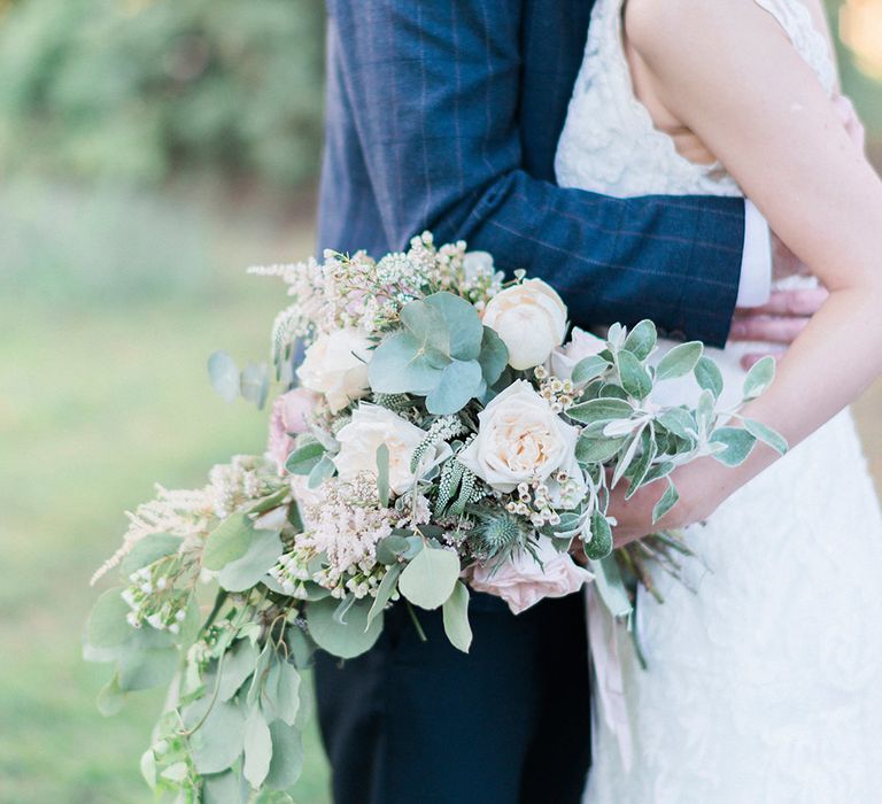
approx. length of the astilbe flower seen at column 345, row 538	0.13 meters
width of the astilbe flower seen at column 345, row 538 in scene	0.09 meters
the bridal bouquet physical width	0.35 meters
